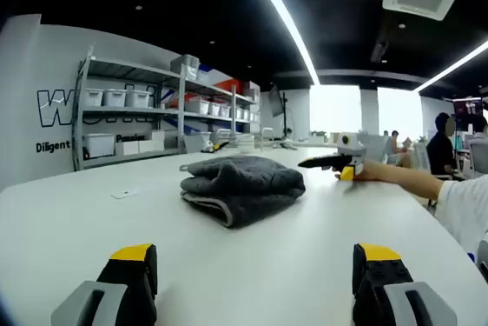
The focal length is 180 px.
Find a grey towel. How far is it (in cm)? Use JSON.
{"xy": [241, 189], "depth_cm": 25.5}
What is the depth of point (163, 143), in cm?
247.7
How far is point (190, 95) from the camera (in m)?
3.42
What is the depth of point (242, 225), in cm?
23.4
